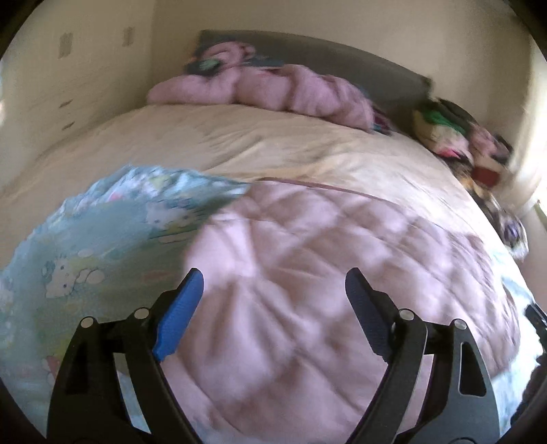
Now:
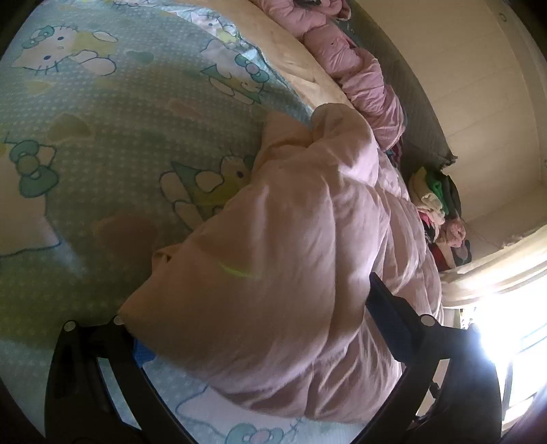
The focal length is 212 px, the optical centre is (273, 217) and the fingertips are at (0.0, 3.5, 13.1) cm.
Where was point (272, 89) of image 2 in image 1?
[205, 205]
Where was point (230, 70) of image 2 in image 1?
[167, 220]
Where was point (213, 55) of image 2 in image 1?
[153, 214]
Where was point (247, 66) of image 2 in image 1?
[177, 203]
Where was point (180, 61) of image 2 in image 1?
[135, 241]
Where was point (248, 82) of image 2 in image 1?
[186, 215]
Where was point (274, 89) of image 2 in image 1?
[206, 204]
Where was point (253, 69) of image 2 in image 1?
[183, 202]
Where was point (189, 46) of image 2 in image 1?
[135, 222]
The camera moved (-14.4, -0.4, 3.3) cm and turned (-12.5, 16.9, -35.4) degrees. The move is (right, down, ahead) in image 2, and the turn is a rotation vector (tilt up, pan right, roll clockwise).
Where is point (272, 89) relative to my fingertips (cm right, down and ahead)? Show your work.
Same point in image 1: (205, 205)
Lens distortion: significant, but it mostly cancels in the depth
Without the rotation = (205, 205) rotated by (12.5, -16.9, 35.4) degrees = (164, 87)
Shift in x = 164 - 272 = -108 px
Pixels from centre = 164 - 273 = -109 px
Depth = (focal length * move right - pixels from centre * move ahead) / shift = (212 * (-14.4) - (-109) * 3.3) / (-108) = (-3052.8 - (-359.7)) / (-108) = -2693.1 / (-108) = 24.9 cm
Right of the camera: about -0.1 cm
Down from the camera: about -17.3 cm
From the fingertips = (right, down, depth) - fingertips = (-0.1, -17.3, 24.9) - (0.0, 3.5, 13.1) = (-0.1, -20.8, 11.8) cm
Would closing now pinch that exact spot? no
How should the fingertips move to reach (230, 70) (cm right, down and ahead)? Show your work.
Same point in image 1: (167, 220)
Lens distortion: significant, but it mostly cancels in the depth
Without the rotation = (167, 220) rotated by (12.5, -16.9, 35.4) degrees = (107, 67)
Shift in x = 107 - 230 = -123 px
Pixels from centre = 107 - 273 = -166 px
Depth = (focal length * move right - pixels from centre * move ahead) / shift = (212 * (-14.4) - (-166) * 3.3) / (-123) = (-3052.8 - (-547.8)) / (-123) = -2505 / (-123) = 20.4 cm
Right of the camera: about -5.1 cm
Down from the camera: about -17.6 cm
From the fingertips = (right, down, depth) - fingertips = (-5.1, -17.6, 20.4) - (0.0, 3.5, 13.1) = (-5.1, -21.1, 7.3) cm
Would closing now pinch that exact spot? no
